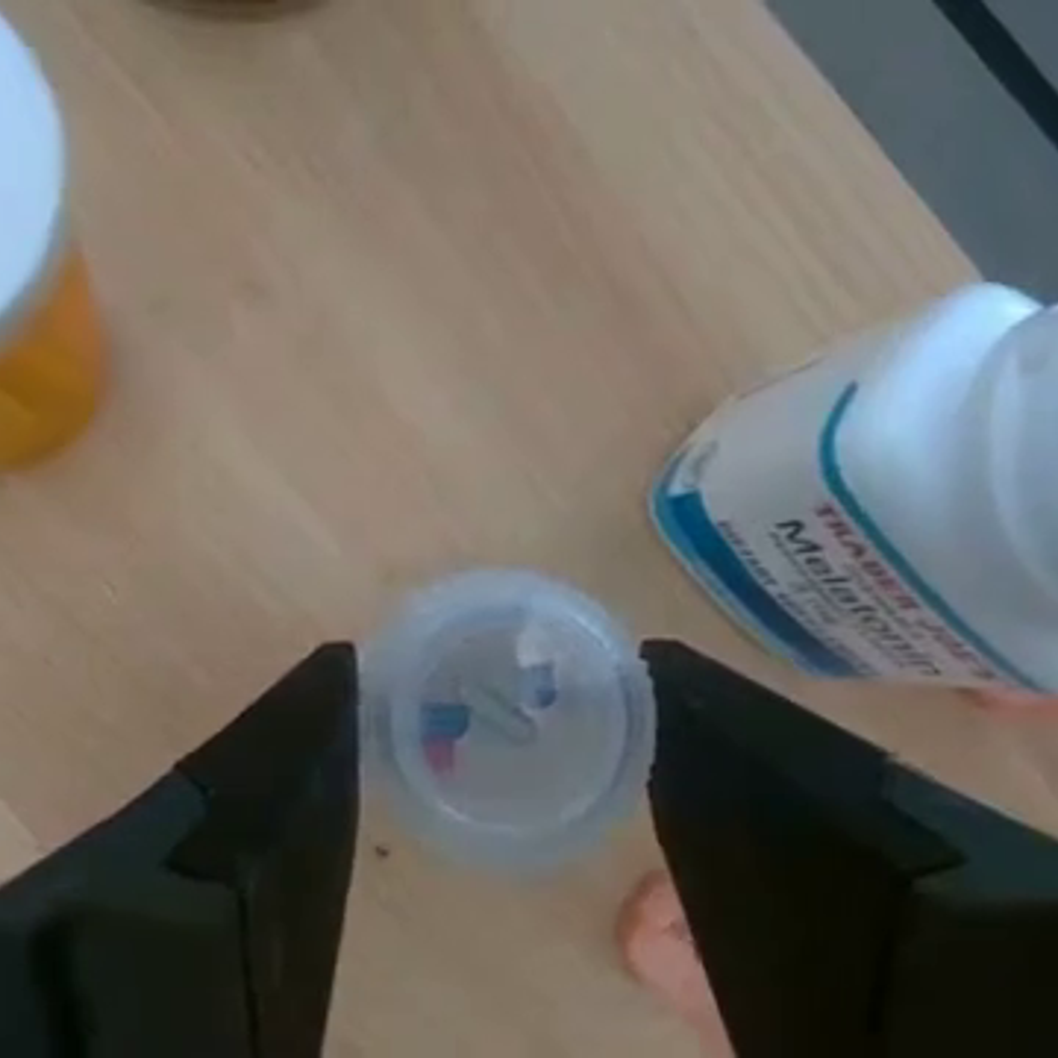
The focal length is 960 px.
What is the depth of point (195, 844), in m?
0.062
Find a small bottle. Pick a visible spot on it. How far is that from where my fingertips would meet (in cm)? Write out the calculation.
Where the fingertips would meet: at (506, 694), depth ≈ 10.9 cm
Small bottle: at (1027, 495), depth ≈ 9.4 cm
Ahead = object depth − fingertip depth = 9.4 − 10.9 = -1.5 cm
Right of the fingertips ≈ 5.1 cm
Down from the fingertips ≈ -2.2 cm
Distance = √(ahead² + right² + down²) = √((-1.5)² + 5.1² + (-2.2)²) = 5.8 cm
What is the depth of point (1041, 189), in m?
1.016
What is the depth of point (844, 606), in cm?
12.6
